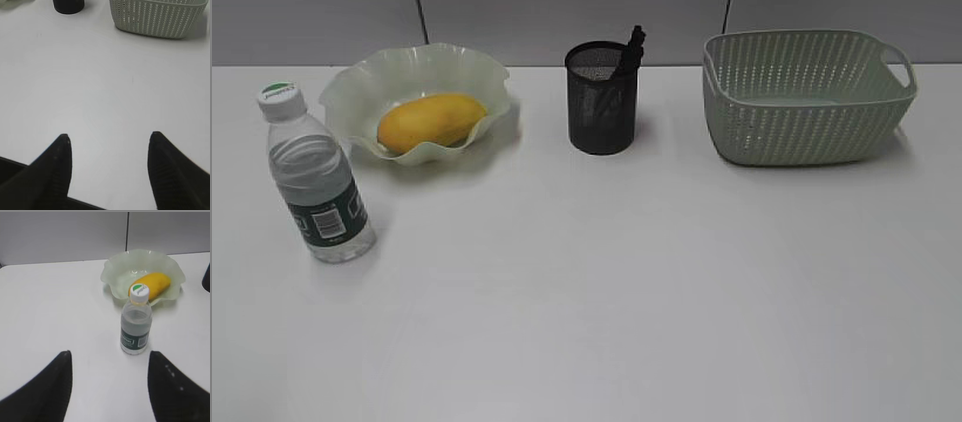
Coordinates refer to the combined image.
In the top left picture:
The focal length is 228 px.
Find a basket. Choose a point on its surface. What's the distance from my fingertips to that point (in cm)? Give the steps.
Where the fingertips would meet: at (111, 151), depth ≈ 12.1 cm
Basket: at (159, 16), depth ≈ 46.3 cm
Forward = object depth - fingertip depth = 46.3 - 12.1 = 34.2 cm
Right of the fingertips ≈ 9.4 cm
Down from the fingertips ≈ -20.1 cm
Straight-line distance = sqrt(forward^2 + right^2 + down^2) = sqrt(34.2^2 + 9.4^2 + (-20.1)^2) = 40.8 cm
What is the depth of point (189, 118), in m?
0.39
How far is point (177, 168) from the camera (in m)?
0.08
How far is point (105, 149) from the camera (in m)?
0.36
